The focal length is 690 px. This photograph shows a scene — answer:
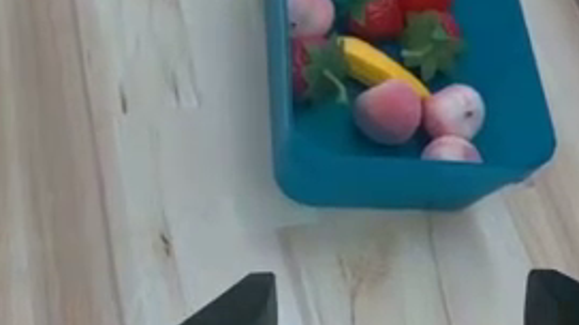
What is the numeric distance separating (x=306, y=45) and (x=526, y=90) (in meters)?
0.11

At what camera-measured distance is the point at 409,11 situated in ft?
1.29

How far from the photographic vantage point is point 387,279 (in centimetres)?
33.6

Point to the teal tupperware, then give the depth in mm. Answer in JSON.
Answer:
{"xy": [389, 35], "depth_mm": 392}

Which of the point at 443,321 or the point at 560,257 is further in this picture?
the point at 560,257

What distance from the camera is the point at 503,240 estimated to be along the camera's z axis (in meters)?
0.36

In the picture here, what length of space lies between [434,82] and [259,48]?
100mm

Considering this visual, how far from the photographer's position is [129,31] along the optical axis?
37.0 centimetres

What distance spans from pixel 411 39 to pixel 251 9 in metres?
0.09

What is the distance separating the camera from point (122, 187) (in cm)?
33.0

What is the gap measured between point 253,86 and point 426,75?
3.78 inches

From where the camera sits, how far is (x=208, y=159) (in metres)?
0.35

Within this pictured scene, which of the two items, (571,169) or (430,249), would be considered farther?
(571,169)

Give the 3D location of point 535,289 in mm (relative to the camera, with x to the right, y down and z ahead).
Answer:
(36, 18, 98)

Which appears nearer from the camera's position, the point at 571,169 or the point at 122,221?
the point at 122,221

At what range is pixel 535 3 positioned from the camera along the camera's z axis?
17.52 inches

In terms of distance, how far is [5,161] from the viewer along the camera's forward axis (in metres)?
0.32

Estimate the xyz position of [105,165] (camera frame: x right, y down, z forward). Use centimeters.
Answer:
(-8.5, 0.2, 33.3)
